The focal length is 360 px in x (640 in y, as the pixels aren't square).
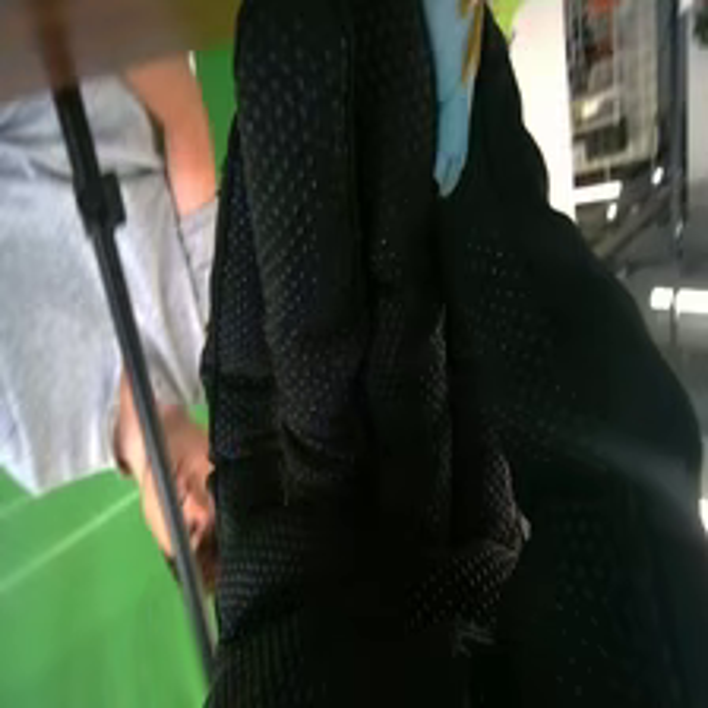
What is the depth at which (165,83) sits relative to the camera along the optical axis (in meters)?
0.634

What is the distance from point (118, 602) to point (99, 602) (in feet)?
0.157

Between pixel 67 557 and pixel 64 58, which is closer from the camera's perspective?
pixel 64 58

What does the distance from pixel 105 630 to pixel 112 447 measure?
56.1cm

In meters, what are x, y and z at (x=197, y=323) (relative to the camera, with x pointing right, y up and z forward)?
(-0.324, 0.031, 0.720)

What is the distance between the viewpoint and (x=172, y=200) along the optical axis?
673mm

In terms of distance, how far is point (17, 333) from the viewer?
593mm

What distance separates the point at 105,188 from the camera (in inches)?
13.29

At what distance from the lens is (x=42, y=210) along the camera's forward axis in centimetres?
57.5

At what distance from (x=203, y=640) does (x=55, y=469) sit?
0.479 m

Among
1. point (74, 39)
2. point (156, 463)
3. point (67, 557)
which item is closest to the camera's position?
point (74, 39)

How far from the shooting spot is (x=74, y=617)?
3.345 ft

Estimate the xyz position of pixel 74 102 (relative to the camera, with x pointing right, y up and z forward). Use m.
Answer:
(-0.256, 0.127, 0.320)

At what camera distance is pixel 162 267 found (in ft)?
2.165

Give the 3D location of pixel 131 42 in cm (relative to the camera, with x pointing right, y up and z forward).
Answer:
(-17.5, 13.4, 27.3)

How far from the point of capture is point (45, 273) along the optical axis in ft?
1.972

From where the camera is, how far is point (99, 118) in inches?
22.89

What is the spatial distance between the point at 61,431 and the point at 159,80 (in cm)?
41.0

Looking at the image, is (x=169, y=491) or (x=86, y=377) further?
(x=86, y=377)

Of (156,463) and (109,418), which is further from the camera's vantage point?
(109,418)

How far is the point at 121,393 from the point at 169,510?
42.5 cm

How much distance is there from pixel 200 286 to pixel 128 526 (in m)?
0.648

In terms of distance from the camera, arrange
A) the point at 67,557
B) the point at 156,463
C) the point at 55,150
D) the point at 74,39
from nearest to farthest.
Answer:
the point at 74,39, the point at 156,463, the point at 55,150, the point at 67,557
